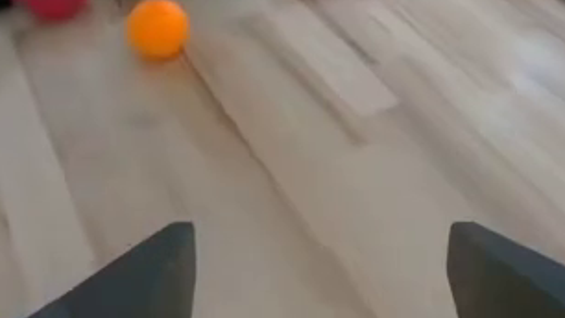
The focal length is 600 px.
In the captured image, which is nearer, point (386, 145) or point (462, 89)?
point (386, 145)

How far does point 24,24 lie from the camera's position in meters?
0.58

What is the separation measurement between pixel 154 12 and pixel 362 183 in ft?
0.79

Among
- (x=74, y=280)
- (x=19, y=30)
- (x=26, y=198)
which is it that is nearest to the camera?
(x=74, y=280)

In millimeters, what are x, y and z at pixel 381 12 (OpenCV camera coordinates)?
(99, -149, 602)

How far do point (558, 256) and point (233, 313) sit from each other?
0.22 meters

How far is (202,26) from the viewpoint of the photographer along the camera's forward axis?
0.58m

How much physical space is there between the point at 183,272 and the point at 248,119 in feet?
1.34

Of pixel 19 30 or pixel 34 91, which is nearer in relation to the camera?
pixel 34 91

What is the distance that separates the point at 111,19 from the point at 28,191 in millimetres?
220

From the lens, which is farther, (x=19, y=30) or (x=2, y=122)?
(x=19, y=30)

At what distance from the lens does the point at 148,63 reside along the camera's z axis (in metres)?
0.55

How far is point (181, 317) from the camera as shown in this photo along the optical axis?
0.09 metres

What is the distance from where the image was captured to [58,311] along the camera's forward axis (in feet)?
0.23

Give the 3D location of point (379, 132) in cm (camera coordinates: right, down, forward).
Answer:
(7.8, -2.2, 48.7)

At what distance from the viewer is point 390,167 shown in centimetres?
46.2

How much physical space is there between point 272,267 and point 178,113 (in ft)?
0.55

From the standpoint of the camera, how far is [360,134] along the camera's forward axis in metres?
0.49

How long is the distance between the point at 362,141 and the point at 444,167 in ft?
0.22

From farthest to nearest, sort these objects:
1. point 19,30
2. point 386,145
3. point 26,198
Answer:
1. point 19,30
2. point 386,145
3. point 26,198

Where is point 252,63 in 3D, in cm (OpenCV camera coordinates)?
(-2.9, -8.7, 54.6)

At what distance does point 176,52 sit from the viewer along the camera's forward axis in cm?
55.4

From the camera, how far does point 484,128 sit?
491 millimetres
